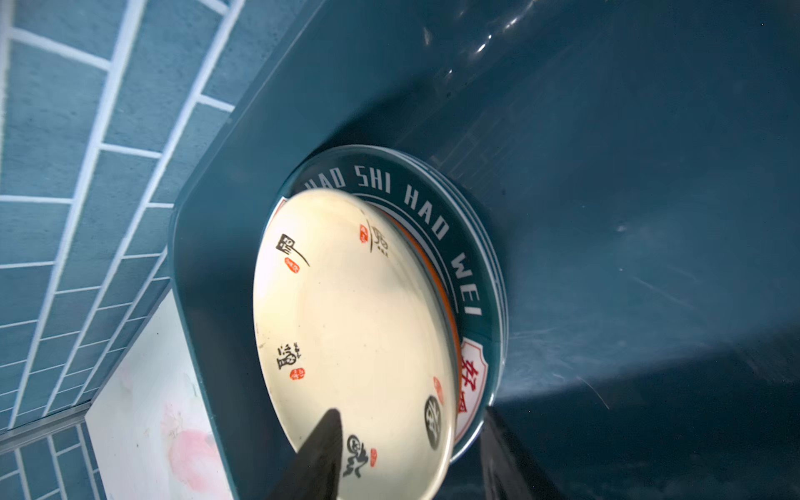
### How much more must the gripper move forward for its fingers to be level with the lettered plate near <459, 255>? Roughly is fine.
6 centimeters

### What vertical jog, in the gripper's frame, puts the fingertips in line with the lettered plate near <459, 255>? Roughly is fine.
up 3 centimeters

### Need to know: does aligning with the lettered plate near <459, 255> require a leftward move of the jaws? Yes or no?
no

